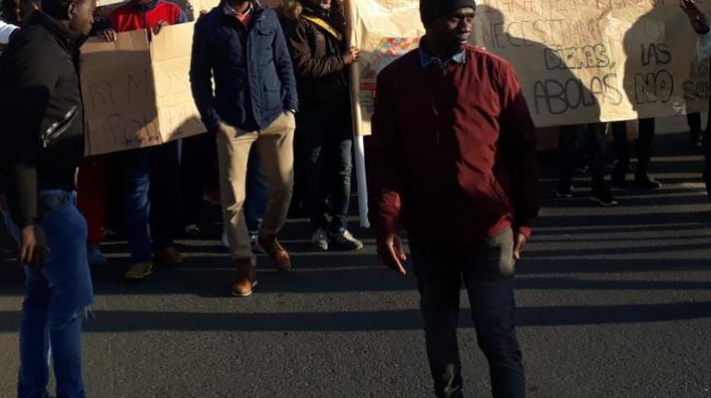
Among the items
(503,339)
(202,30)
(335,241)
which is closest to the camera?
(503,339)

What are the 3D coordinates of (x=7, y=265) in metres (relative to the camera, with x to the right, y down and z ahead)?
(-2.40, 0.45, 8.41)

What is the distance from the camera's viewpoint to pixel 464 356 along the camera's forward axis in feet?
19.6

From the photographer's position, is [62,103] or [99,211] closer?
[62,103]

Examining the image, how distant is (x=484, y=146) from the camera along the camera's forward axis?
14.5 ft

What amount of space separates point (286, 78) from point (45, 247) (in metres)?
2.90

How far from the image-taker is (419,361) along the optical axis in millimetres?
5937

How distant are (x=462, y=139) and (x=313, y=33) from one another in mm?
3893

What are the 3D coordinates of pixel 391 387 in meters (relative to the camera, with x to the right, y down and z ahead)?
(0.17, 0.86, 5.60)

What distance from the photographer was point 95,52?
26.4 feet

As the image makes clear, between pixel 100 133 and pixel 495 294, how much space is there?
167 inches

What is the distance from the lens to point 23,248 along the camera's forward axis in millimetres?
4705

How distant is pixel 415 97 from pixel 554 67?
15.9 ft

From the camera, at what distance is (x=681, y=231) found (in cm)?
841

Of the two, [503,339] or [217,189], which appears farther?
[217,189]

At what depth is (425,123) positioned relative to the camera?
14.5ft

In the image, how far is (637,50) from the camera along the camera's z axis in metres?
9.28

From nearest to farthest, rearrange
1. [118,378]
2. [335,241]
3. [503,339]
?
[503,339]
[118,378]
[335,241]

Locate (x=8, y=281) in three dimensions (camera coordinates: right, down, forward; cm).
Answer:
(-226, 53, 794)

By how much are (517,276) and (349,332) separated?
1.46 m

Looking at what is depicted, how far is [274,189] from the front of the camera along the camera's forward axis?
7.51 meters

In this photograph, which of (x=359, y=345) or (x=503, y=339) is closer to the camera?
(x=503, y=339)

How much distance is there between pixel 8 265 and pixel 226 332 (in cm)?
249
